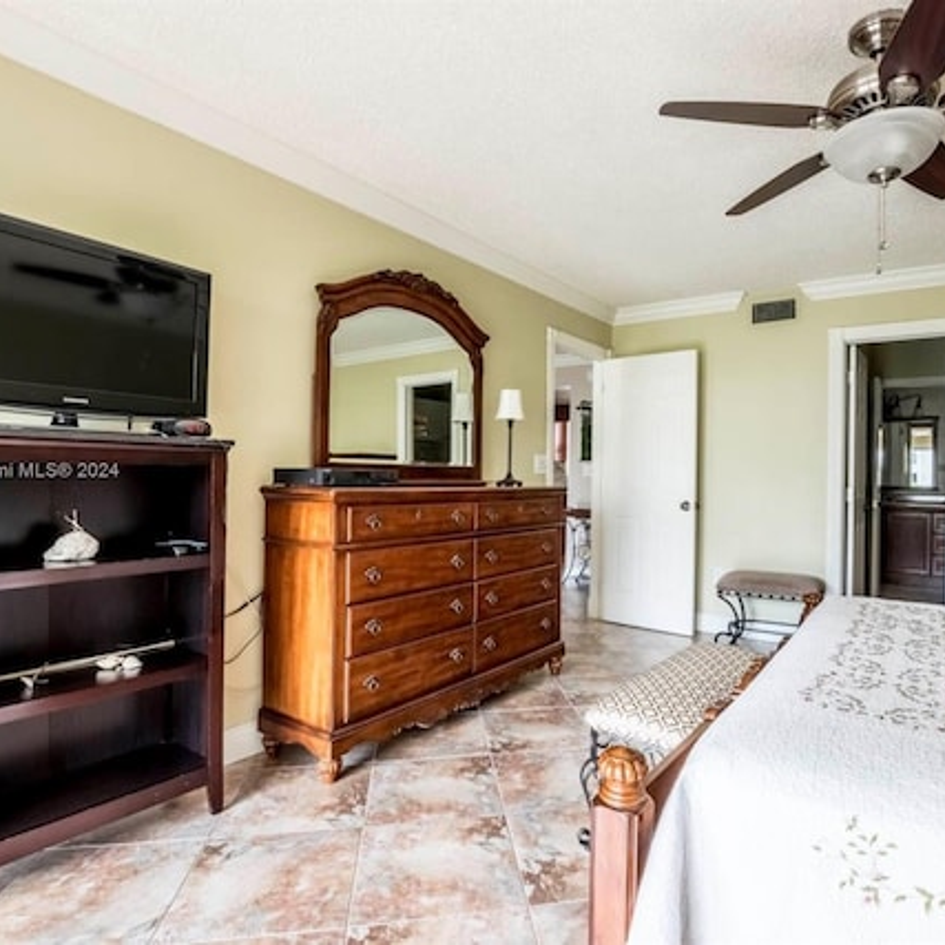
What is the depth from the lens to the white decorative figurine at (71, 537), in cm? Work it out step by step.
Edges: (43, 552), (99, 552)
Real size parallel to the image plane: about 15.8 cm
Size in pixels = 99 - 43 = 56 px
Focal length: about 610 px
Depth = focal length * real size / size in pixels = 610 * 15.8 / 56 = 172.1 cm
